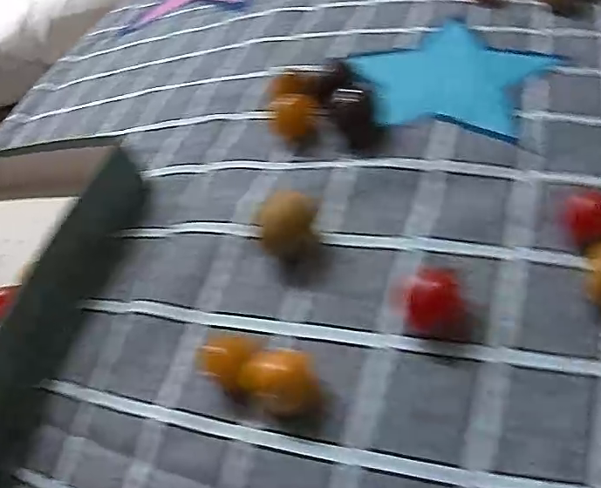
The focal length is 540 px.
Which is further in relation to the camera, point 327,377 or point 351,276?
point 351,276

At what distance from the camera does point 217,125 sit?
0.30 meters

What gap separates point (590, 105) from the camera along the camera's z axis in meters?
0.23

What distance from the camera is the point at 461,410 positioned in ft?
0.52

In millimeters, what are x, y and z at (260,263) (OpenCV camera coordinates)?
(-17, 8, 223)

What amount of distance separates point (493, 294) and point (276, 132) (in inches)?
5.44

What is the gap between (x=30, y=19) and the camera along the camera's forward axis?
131.5cm

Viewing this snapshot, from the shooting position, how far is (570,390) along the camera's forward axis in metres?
0.15

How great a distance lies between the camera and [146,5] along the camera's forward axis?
1.666 feet

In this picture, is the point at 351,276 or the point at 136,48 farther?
the point at 136,48

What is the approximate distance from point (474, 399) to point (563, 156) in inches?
4.66

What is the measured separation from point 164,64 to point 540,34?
0.862 ft

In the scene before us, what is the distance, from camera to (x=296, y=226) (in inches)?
8.15

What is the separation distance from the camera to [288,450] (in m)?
0.17

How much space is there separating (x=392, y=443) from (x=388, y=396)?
1.7cm

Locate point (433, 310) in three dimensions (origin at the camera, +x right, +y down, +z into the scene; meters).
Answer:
(0.042, 0.021, 0.168)

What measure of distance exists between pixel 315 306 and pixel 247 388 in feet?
0.13

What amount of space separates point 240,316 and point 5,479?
0.13 m

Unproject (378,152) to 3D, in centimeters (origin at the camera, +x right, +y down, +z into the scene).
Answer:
(3.5, -4.3, 24.4)

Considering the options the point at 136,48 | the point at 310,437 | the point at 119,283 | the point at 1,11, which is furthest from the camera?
the point at 1,11

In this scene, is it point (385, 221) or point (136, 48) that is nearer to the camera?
point (385, 221)

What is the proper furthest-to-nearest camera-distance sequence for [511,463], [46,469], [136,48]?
1. [136,48]
2. [46,469]
3. [511,463]

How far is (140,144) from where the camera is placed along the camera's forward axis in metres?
0.32
